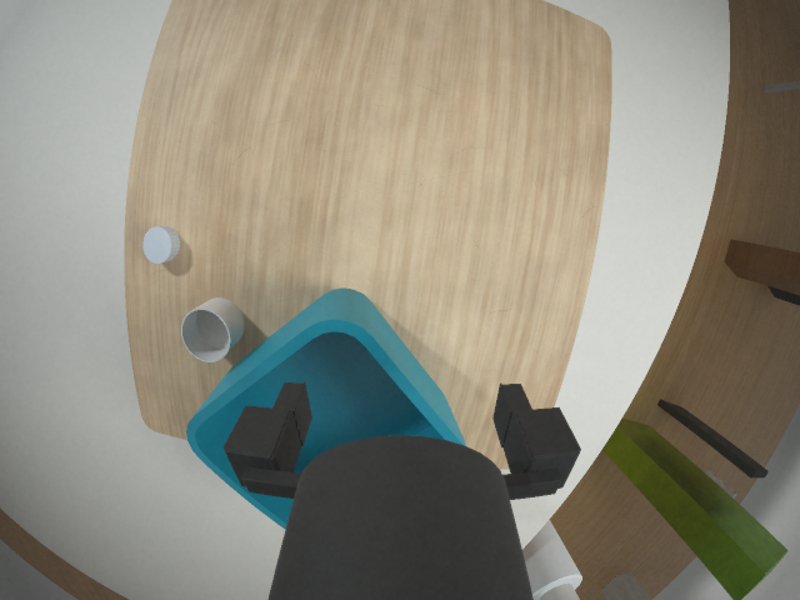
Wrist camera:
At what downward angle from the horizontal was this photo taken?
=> Around 75°.
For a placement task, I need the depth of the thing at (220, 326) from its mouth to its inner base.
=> Around 0.021 metres.
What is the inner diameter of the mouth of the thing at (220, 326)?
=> Around 0.034 metres.
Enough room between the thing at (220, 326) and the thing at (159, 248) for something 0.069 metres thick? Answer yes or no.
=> No.
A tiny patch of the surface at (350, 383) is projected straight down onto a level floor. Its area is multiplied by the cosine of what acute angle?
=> Around 0°.
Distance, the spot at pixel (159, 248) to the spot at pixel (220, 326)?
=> Around 0.070 metres.
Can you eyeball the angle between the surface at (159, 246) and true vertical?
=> Around 90°.
